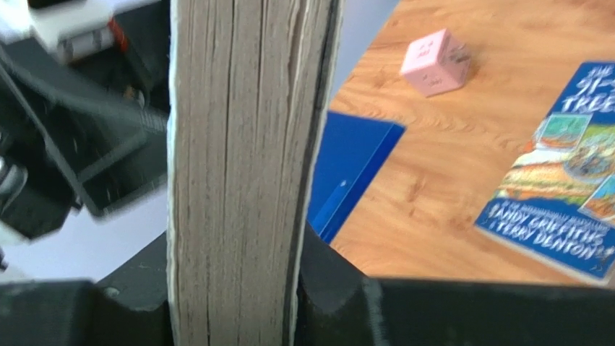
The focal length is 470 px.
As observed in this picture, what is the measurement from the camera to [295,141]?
6.7 centimetres

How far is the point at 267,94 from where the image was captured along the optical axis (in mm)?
64

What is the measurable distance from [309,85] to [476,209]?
0.488 meters

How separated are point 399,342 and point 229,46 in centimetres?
4.2

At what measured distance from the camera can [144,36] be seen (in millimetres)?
279

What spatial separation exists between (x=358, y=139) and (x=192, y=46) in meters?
0.675

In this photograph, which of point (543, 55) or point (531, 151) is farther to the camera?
point (543, 55)

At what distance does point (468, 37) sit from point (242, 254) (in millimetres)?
687

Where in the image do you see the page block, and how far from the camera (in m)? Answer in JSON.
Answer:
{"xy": [255, 111], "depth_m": 0.065}

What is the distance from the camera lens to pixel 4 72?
21.1 cm

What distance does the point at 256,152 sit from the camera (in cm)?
6.6

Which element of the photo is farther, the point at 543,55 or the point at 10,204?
the point at 543,55

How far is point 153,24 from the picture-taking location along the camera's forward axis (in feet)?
0.941

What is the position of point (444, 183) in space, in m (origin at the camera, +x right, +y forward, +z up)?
(0.157, 0.571, -0.012)

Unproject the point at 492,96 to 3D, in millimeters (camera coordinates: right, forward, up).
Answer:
(221, 590, 94)

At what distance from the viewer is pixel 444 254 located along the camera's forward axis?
0.518 meters

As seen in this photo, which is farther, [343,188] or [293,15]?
[343,188]

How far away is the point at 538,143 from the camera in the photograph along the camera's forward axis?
47.6cm
